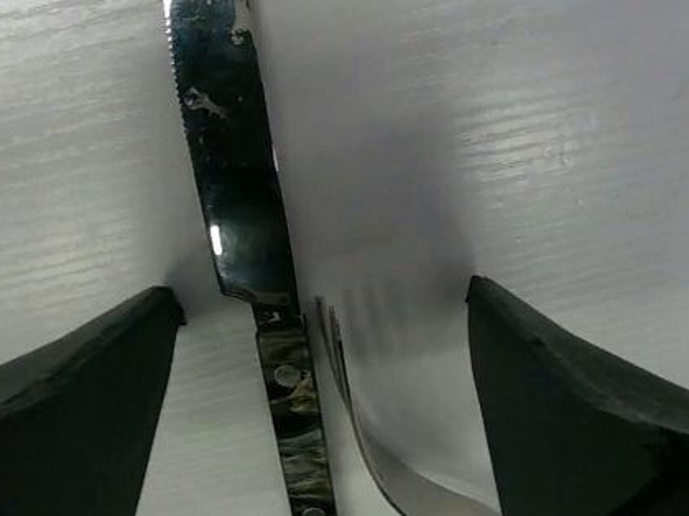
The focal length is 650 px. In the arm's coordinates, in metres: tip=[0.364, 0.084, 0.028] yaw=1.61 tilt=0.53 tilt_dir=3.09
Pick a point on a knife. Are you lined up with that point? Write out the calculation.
Knife: pixel (216, 130)
Where the gripper would land: (319, 291)
Offset right in the picture ≈ -0.019 m
Offset up in the picture ≈ 0.041 m
Picture right, in the arm's axes = (cos(yaw), sin(yaw)) = (cos(1.61), sin(1.61)) = (-0.039, 0.999)
Picture up, in the arm's axes = (-sin(yaw), cos(yaw)) = (-0.999, -0.039)
Move = offset right × picture right + offset up × picture up = -0.019 × (-0.039, 0.999) + 0.041 × (-0.999, -0.039) = (-0.040, -0.021) m
Target = tip + move = (0.364, 0.084) + (-0.040, -0.021) = (0.324, 0.063) m
Distance to move = √((-0.040)² + (-0.021)²) = 0.045 m
Lined up (within 0.02 m)? 0.045 ≥ 0.02, so no
